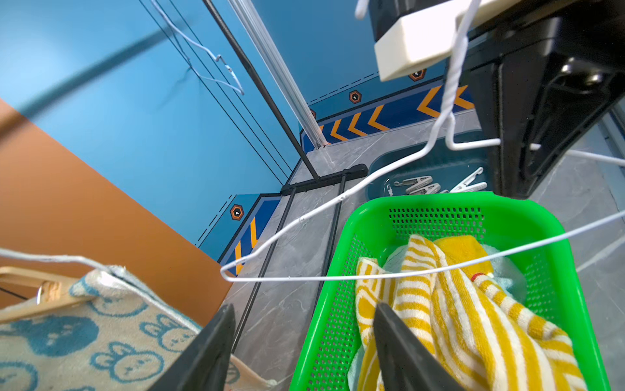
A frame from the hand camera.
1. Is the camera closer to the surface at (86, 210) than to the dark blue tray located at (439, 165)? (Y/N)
Y
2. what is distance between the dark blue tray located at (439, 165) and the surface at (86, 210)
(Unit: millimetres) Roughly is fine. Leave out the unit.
721
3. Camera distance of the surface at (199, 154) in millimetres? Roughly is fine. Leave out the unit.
577
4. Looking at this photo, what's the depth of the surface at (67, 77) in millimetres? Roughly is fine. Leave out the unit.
399
